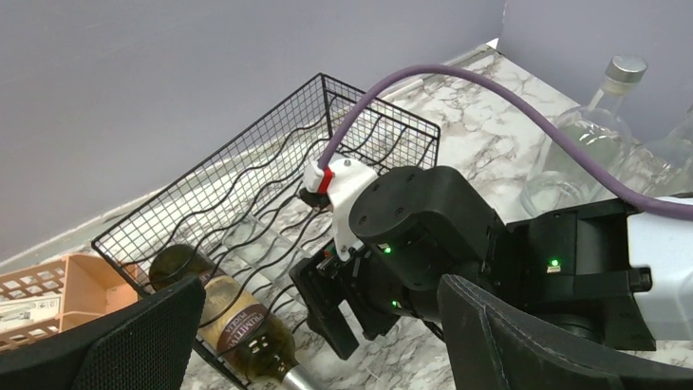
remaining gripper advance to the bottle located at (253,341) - 109 mm.
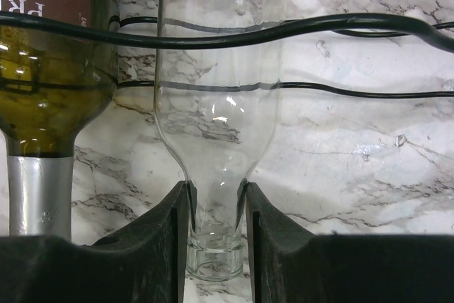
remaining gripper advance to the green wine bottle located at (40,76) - 22 mm.
